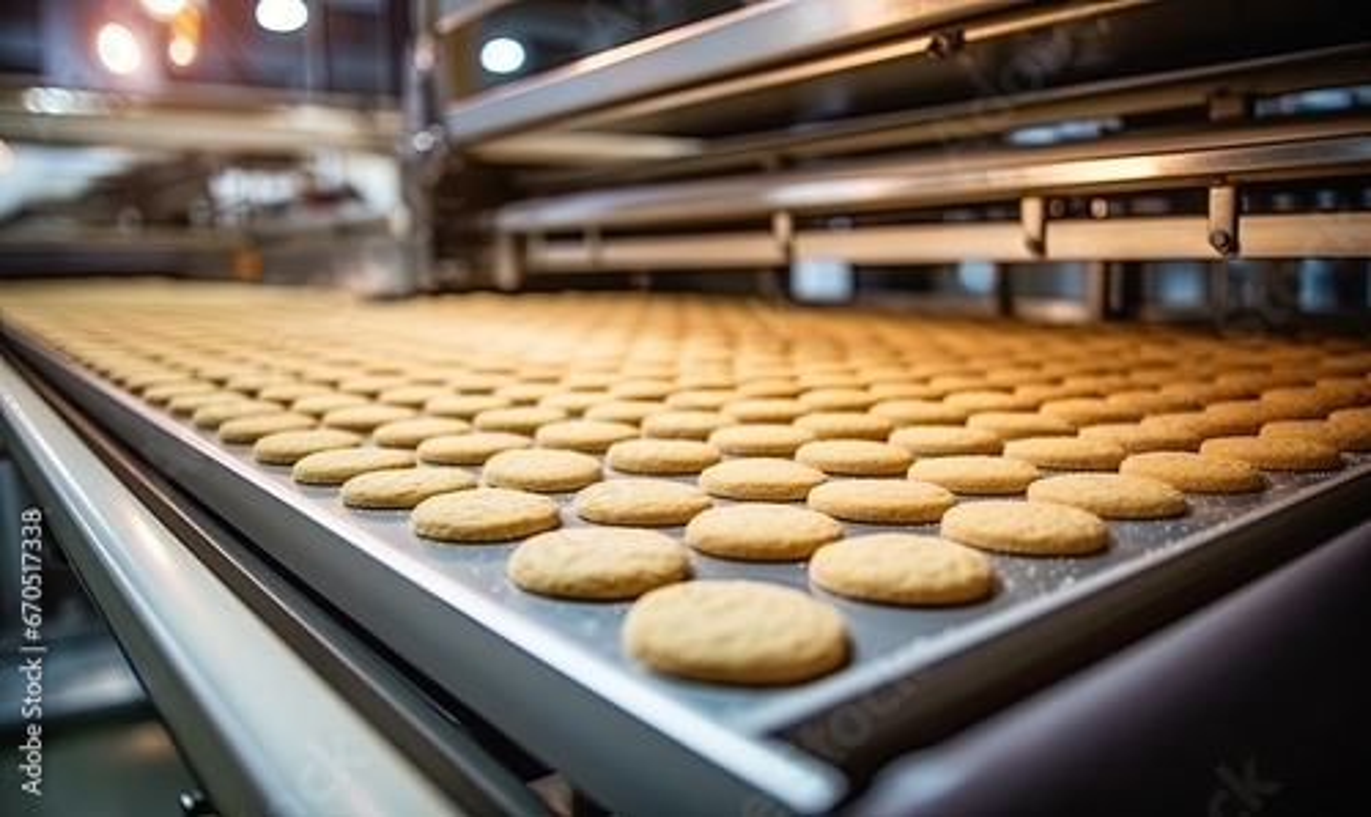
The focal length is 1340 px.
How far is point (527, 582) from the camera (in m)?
0.446
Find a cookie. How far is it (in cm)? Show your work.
Position in the image: (736, 634)
Opposite edges: (623, 626), (845, 640)
Size in the image = sqrt((845 - 623)**2 + (640 - 626)**2) = 222 px
Real size ~ 6.4 cm
Distance from the camera = focal length * real size / size in the image = 1340 * 6.4 / 222 = 38.6 cm
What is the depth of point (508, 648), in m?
0.395
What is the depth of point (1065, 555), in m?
0.474
